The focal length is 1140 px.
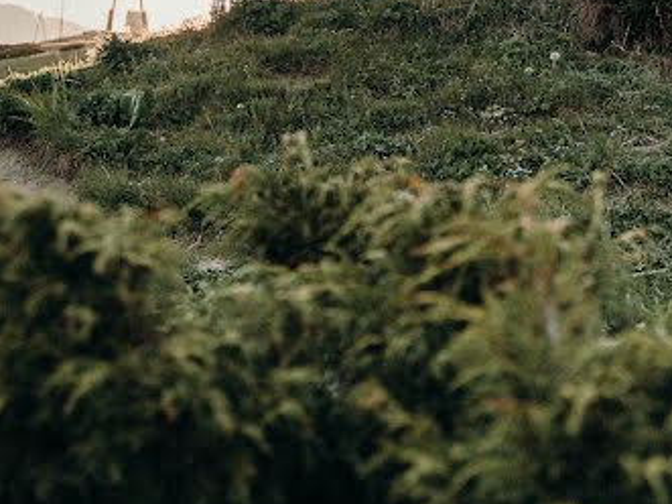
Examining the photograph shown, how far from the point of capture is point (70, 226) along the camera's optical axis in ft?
8.85

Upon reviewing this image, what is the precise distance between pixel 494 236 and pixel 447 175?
19.2ft

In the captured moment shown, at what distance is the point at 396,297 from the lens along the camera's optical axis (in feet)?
9.53

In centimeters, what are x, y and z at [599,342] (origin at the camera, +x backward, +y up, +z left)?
(-263, -21, -61)

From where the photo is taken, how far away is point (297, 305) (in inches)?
116

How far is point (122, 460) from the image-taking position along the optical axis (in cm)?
267

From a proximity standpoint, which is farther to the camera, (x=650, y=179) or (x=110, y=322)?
(x=650, y=179)

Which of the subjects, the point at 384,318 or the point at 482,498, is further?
the point at 384,318

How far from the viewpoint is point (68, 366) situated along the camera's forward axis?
103 inches

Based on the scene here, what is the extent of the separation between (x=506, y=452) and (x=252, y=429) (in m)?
0.57

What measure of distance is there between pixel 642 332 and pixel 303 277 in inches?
36.5

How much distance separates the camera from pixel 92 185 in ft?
28.7

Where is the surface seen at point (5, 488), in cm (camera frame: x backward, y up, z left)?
(-298, -56, 77)

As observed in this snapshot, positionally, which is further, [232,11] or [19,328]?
[232,11]

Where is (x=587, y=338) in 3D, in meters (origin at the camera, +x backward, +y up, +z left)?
(-2.57, -0.20, -0.57)

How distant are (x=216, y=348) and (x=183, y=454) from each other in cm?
27

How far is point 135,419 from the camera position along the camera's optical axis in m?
2.67

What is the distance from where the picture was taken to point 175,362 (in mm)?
2718

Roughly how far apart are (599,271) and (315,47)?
876 cm

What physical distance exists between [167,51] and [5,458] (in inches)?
384

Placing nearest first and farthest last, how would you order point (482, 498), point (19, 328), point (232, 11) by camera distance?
point (482, 498) → point (19, 328) → point (232, 11)

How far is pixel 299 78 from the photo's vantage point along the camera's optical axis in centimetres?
1107

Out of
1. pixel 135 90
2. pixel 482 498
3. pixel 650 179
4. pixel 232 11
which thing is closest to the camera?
pixel 482 498
